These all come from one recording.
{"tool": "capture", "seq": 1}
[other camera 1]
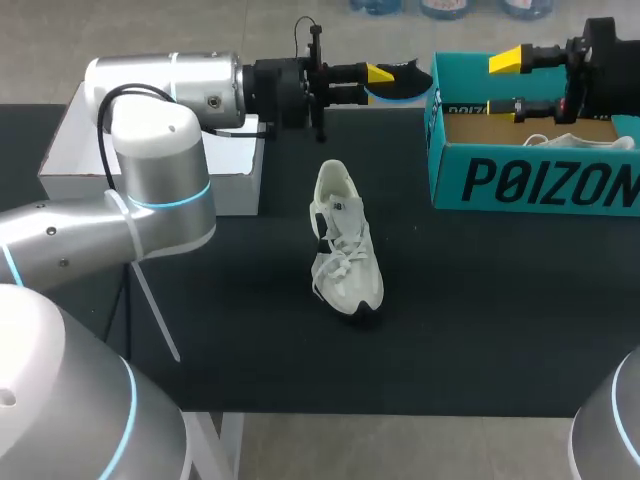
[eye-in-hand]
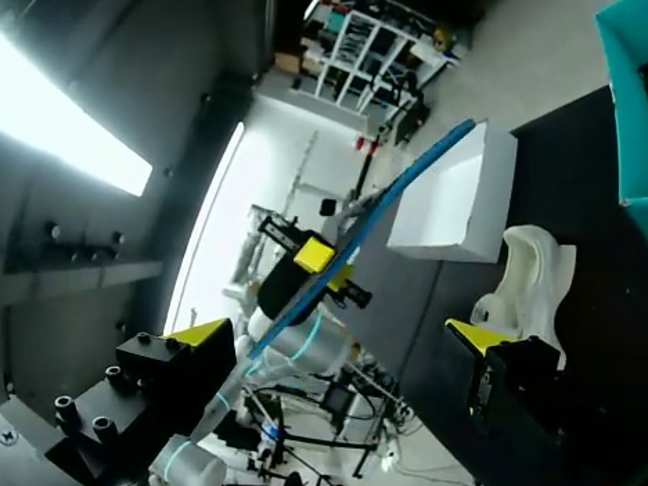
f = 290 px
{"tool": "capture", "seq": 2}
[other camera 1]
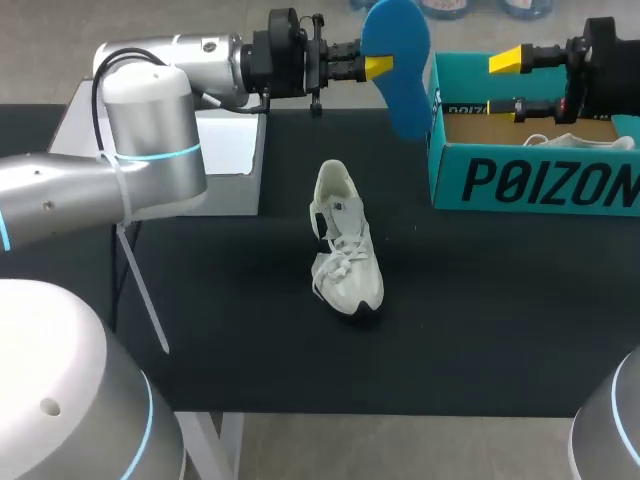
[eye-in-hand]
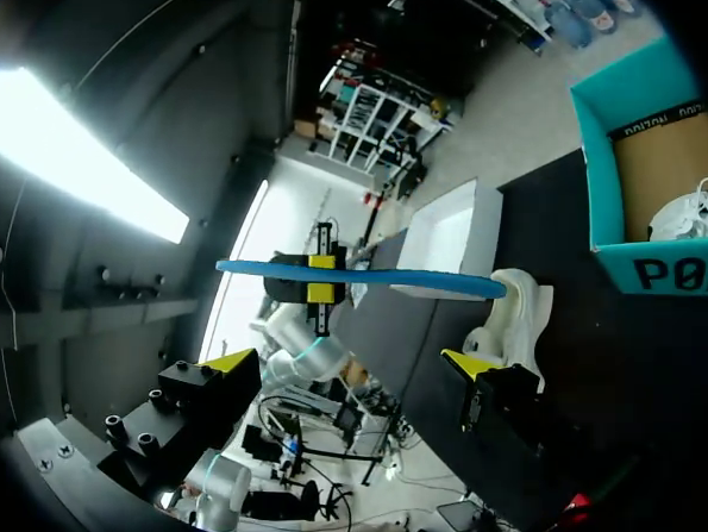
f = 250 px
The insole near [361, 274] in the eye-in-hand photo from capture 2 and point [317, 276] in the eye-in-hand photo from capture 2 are 3 centimeters apart.
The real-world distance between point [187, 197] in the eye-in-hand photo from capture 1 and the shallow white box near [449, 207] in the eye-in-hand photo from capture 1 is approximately 492 centimeters.
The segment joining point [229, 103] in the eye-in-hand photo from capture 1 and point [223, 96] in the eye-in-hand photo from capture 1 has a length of 19 centimeters.
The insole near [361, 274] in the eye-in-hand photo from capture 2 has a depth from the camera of 19 centimeters.
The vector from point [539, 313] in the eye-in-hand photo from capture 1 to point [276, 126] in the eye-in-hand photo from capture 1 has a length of 532 centimeters.
